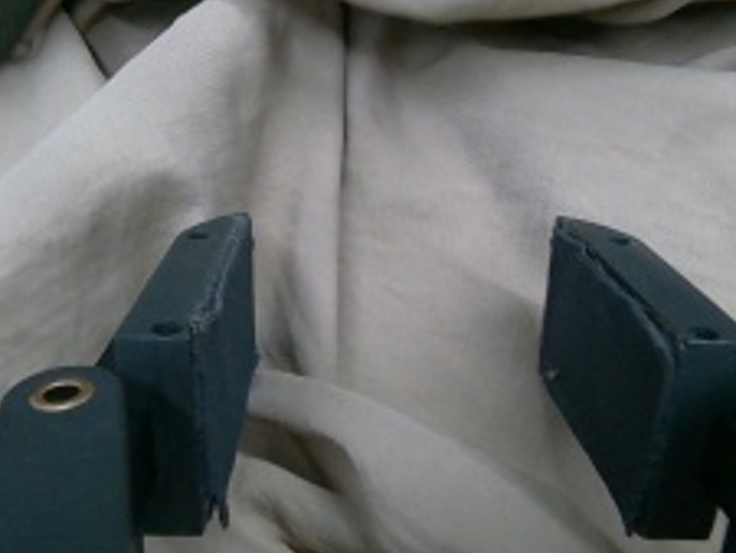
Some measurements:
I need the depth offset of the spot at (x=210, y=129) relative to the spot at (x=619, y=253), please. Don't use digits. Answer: twenty-seven millimetres
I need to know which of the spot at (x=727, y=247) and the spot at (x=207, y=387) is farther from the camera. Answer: the spot at (x=727, y=247)
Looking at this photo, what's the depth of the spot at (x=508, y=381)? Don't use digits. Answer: one hundred one millimetres
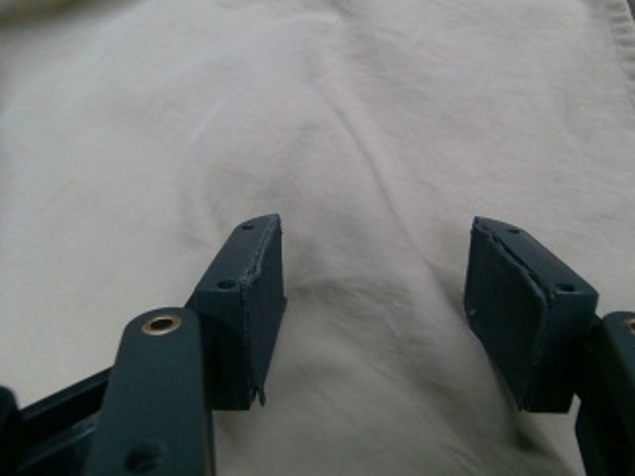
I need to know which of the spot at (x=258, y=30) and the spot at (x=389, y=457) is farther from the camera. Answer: the spot at (x=258, y=30)
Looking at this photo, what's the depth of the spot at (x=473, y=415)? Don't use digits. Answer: one hundred thirteen millimetres
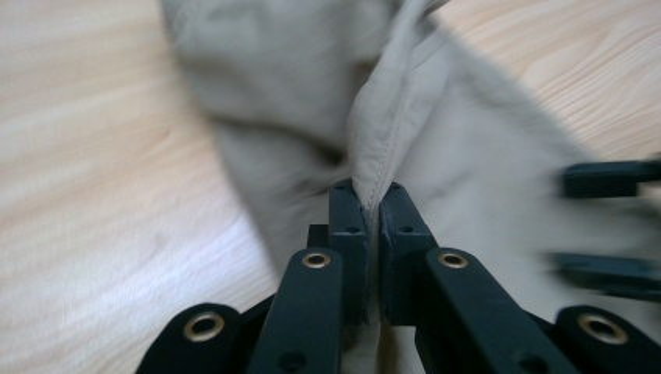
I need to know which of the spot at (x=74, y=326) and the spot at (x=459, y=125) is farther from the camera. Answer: the spot at (x=459, y=125)
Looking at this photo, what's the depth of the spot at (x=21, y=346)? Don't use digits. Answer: one hundred forty-four millimetres
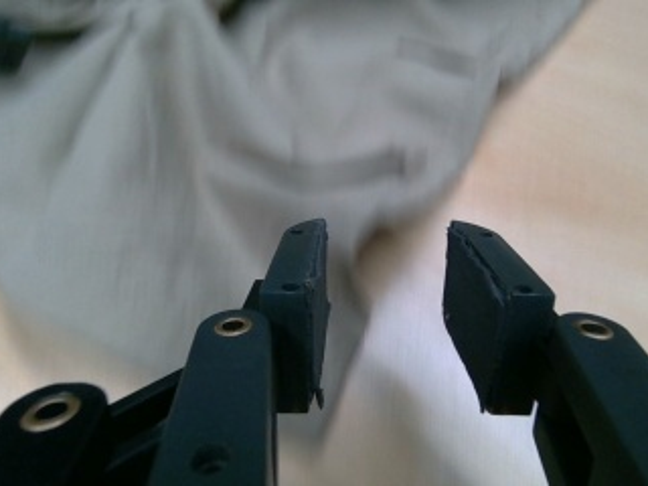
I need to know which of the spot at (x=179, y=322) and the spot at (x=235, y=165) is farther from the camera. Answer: the spot at (x=235, y=165)
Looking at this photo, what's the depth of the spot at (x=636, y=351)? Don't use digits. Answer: sixty-one millimetres
